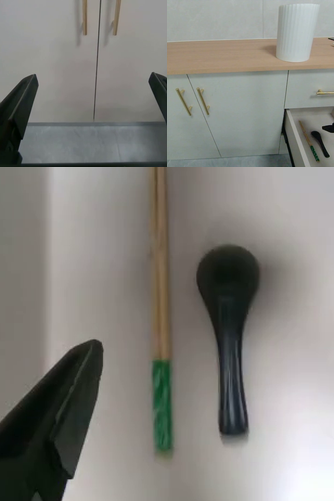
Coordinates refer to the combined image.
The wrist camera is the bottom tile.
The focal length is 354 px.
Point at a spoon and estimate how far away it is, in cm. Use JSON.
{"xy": [230, 340], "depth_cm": 26.4}
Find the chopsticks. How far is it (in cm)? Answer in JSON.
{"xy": [160, 330], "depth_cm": 27.6}
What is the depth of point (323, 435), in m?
0.275
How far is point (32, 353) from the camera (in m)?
0.263
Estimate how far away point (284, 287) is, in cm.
27.3
